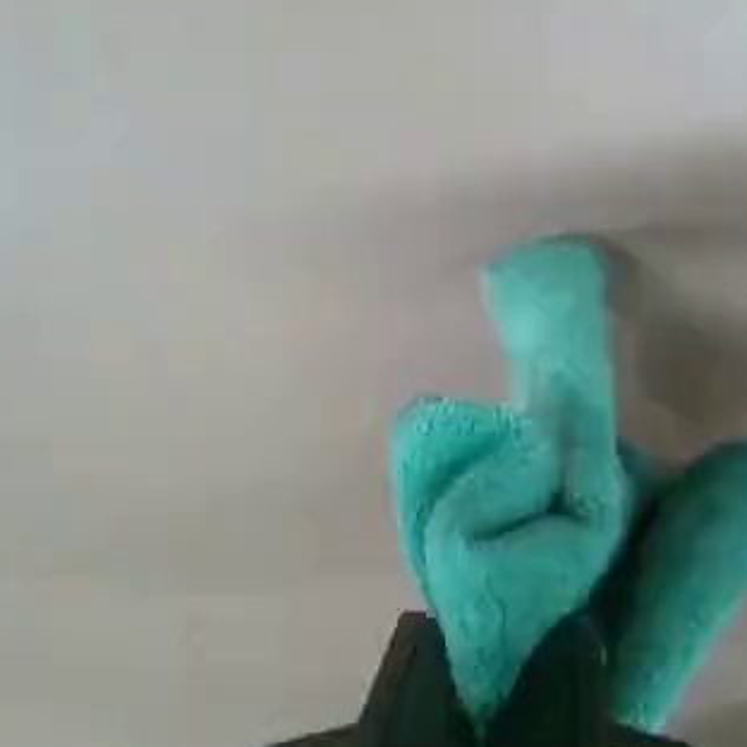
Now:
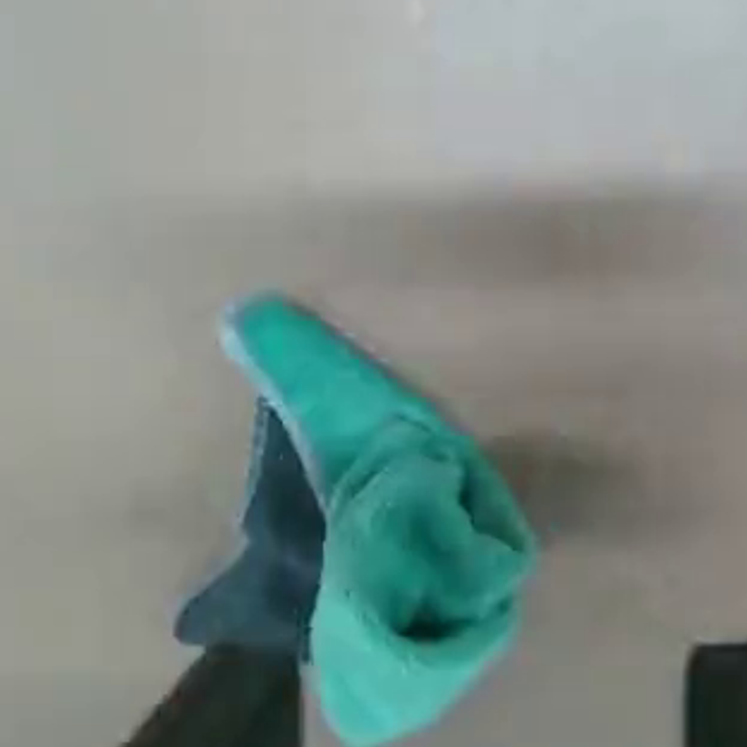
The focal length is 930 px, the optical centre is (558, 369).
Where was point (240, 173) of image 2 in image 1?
[606, 81]
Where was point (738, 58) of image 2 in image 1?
out of view
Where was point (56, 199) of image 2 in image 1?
[420, 137]
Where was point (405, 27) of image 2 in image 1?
out of view
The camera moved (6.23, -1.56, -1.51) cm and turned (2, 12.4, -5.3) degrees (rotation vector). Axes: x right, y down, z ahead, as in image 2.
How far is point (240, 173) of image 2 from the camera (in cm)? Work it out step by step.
Same point in image 1: (606, 81)
Lens distortion: small
Without the rotation = (606, 81) rotated by (-2, -12.4, 5.3) degrees = (429, 110)
Disparity in x = 429 - 240 = 189 px
Pixels from centre = 429 - 558 = -129 px
Depth = (focal length · move right - pixels from centre · move ahead) / disparity = (930 · 6.23 - (-129) · (-1.51)) / 189 = (5793.9 - 194.79) / 189 = 5599.11 / 189 = 29.6 cm
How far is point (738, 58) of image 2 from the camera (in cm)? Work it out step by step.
Same point in image 1: out of view, so can't triangulate
Depth by eye ≈ 27.8 cm
